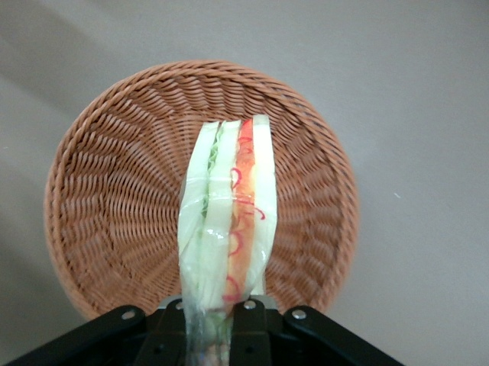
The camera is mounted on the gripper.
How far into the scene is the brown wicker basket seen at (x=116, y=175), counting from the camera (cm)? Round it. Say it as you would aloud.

Thirty-one centimetres

